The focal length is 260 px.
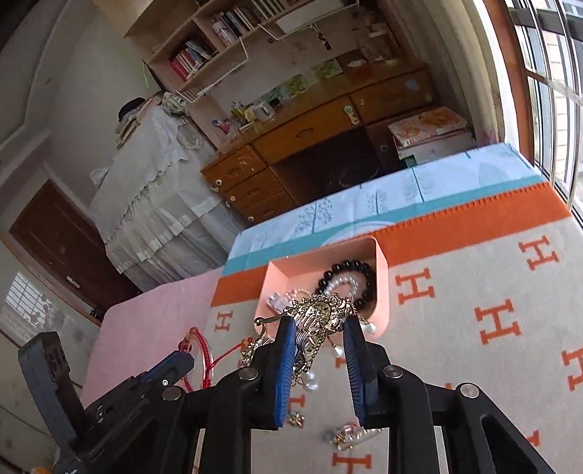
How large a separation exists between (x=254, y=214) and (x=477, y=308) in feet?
4.32

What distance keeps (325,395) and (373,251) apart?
0.20 metres

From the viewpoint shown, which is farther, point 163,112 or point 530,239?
point 163,112

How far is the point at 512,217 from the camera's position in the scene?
24.6cm

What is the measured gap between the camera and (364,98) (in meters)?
0.88

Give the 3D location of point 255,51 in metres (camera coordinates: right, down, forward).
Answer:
(-0.244, -1.121, 1.220)

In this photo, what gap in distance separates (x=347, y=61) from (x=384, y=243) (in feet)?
4.35

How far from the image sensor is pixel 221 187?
133.7cm

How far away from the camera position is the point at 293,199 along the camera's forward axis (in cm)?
133.3

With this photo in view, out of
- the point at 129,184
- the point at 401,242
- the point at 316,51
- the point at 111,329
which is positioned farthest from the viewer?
the point at 129,184

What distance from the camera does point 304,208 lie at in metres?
0.56

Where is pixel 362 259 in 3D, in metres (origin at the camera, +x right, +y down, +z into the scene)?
(0.101, 0.031, 0.351)

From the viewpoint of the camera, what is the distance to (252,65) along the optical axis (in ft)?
4.23

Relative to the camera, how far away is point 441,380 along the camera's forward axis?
0.19m

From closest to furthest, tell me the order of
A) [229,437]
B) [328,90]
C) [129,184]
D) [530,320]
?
1. [229,437]
2. [530,320]
3. [328,90]
4. [129,184]

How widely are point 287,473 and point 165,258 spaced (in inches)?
68.51

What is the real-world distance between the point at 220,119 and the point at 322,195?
82.0cm

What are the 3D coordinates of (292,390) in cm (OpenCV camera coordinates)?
(-0.2, 19.5, 28.4)

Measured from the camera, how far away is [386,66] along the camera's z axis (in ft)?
2.90

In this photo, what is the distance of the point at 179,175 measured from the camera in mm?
1309

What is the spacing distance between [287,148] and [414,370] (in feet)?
3.49

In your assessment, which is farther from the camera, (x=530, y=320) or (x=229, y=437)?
(x=530, y=320)

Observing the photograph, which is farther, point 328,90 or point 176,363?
point 328,90
